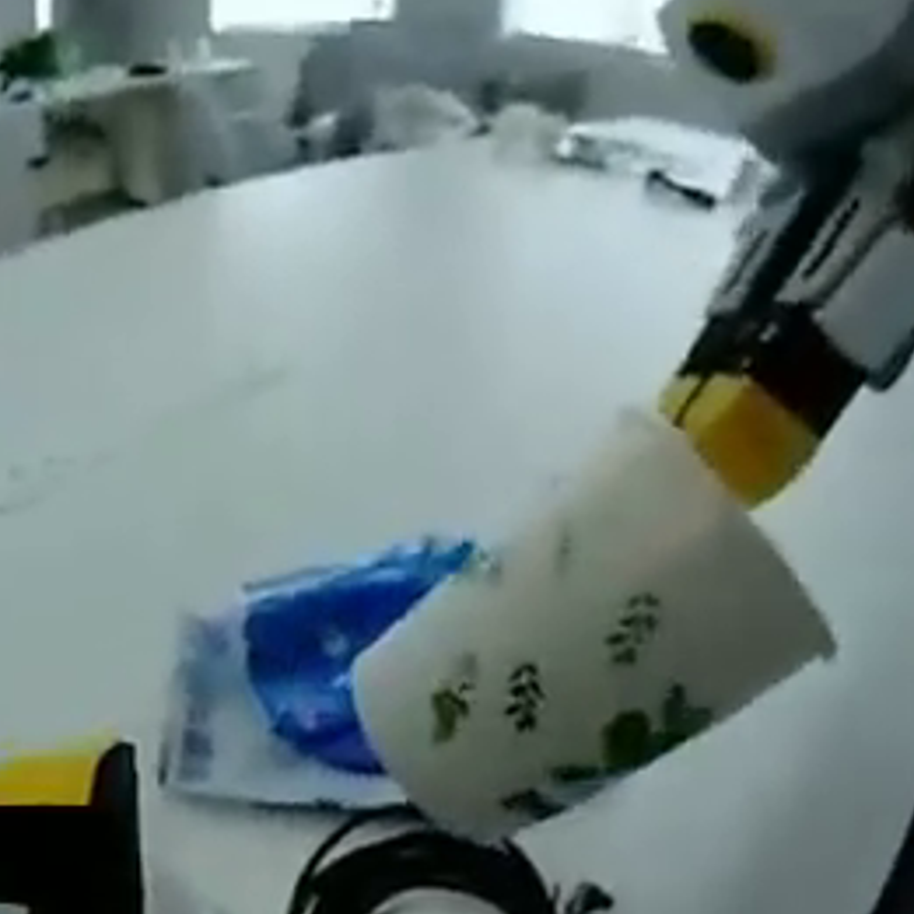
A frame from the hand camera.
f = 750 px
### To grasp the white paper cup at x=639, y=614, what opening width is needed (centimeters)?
5

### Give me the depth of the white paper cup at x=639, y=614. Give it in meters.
0.12

